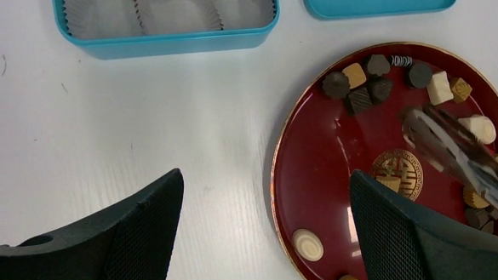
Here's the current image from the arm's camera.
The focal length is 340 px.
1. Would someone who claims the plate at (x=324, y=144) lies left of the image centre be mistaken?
Yes
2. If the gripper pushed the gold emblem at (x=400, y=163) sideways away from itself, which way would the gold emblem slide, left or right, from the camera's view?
Right
